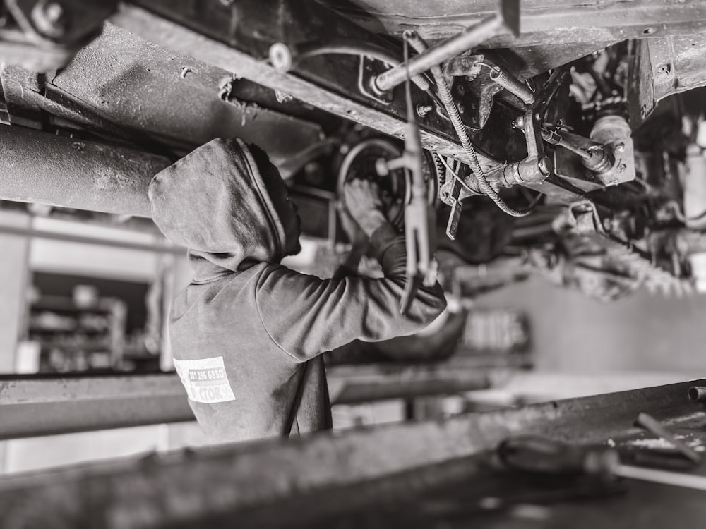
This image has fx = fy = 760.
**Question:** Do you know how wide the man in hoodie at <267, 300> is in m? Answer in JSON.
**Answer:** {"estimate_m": 0.5}

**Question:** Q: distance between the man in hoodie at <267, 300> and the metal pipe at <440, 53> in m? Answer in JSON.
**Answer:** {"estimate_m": 0.6}

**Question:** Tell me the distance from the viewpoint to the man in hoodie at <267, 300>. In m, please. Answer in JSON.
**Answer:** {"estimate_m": 1.5}

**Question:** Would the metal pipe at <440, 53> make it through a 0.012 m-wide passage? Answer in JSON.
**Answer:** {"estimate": false}

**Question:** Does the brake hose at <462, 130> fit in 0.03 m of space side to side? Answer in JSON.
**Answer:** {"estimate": true}

